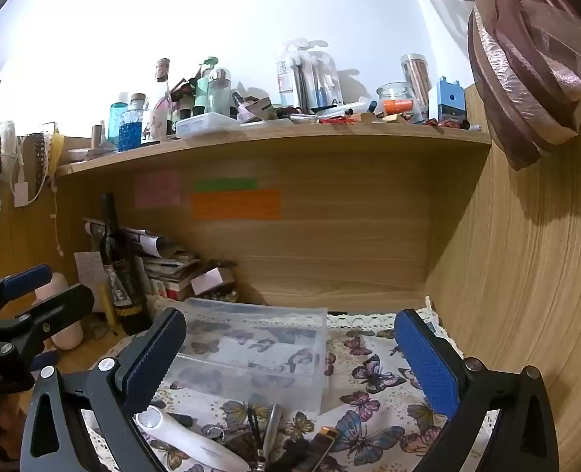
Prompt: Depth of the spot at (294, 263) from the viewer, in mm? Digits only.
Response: 537

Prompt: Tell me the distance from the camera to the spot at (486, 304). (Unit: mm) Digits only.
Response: 249

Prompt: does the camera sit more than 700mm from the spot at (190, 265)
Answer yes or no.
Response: no

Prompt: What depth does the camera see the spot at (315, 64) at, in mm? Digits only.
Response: 398

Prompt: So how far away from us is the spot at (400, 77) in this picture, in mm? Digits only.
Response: 427

